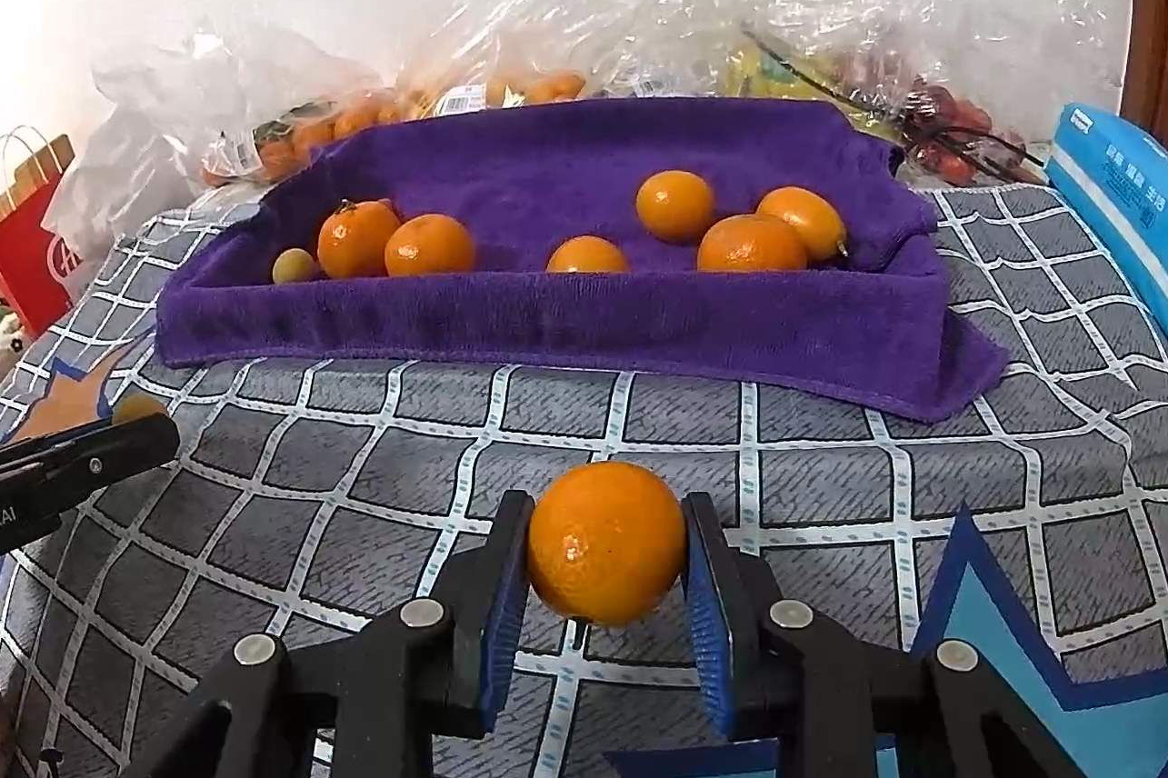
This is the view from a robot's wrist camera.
Prompt: 1 cm of clearance, enough for the orange seen at (x=607, y=528)?
Response: No

Prompt: Which is closer to where the photo was taken from, the orange seen at (x=607, y=528) or the purple towel?
Response: The orange

